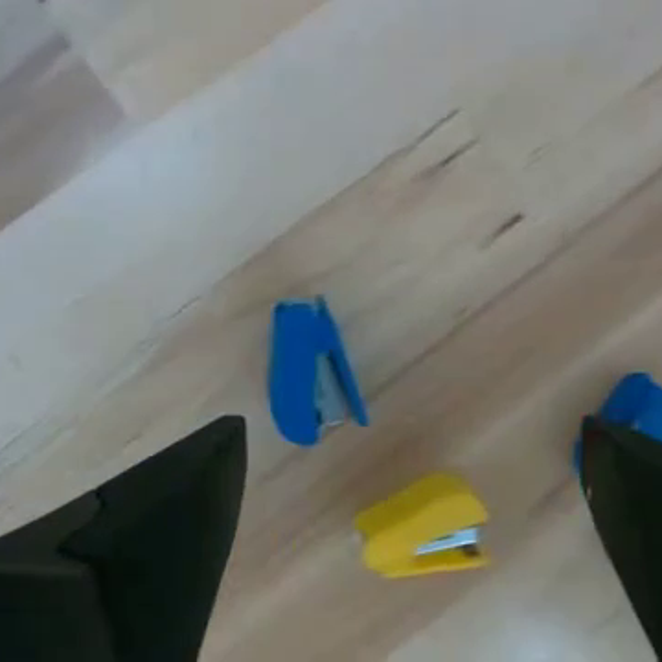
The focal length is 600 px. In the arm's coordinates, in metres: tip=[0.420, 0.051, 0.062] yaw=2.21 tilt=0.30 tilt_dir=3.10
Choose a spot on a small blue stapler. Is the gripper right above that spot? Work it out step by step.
Small blue stapler: pixel (315, 394)
Where the gripper would land: (360, 382)
Offset right in the image ≈ -0.013 m
Offset up in the image ≈ -0.002 m
Image right, in the arm's axes = (cos(yaw), sin(yaw)) = (cos(2.21), sin(2.21)) = (-0.597, 0.803)
Image up, in the arm's axes = (-sin(yaw), cos(yaw)) = (-0.803, -0.597)
Move = offset right × image right + offset up × image up = -0.013 × (-0.597, 0.803) + (-0.002) × (-0.803, -0.597) = (0.009, -0.009) m
Goal = tip + move = (0.420, 0.051) + (0.009, -0.009) = (0.429, 0.042) m
Length of the move = √(0.009² + (-0.009)²) = 0.013 m
Lined up (within 0.02 m)? 0.013 < 0.02, so yes
